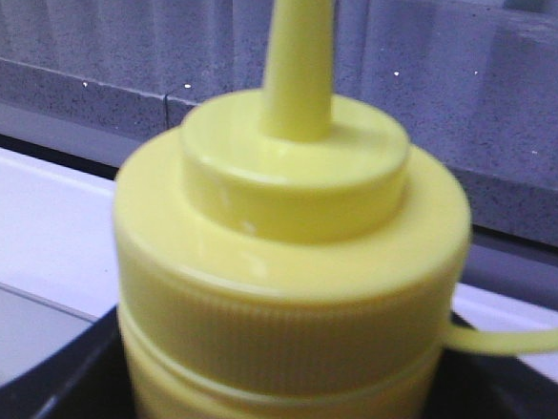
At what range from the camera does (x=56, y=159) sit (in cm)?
45.5

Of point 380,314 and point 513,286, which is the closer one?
point 380,314

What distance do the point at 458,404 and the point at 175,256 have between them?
4.7 centimetres

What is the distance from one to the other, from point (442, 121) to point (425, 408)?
328 mm

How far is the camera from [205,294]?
6.2cm

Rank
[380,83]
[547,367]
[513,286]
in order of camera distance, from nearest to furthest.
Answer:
[547,367], [513,286], [380,83]

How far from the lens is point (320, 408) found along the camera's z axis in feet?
0.228

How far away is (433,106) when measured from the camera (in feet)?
1.273

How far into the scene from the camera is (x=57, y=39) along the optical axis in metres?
0.450

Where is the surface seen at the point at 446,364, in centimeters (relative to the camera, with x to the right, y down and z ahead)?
(2.9, 2.6, 8.2)

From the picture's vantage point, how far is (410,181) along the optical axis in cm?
7.9

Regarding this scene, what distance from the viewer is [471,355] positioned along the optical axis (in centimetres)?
7.8

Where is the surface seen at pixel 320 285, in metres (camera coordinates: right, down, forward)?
(0.005, 0.010, 0.062)

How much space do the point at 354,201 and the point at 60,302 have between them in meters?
0.296

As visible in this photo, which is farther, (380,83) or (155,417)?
(380,83)

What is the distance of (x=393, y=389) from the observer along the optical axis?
0.229 feet

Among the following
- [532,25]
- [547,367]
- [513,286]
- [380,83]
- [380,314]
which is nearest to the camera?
[380,314]

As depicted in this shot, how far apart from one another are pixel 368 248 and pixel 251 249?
0.66 inches

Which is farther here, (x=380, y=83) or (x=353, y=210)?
(x=380, y=83)

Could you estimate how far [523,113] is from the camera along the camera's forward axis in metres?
0.390

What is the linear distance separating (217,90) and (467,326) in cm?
32.6

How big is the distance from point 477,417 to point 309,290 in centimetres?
3.2

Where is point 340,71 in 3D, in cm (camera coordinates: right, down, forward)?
(5.8, -13.1, 44.3)
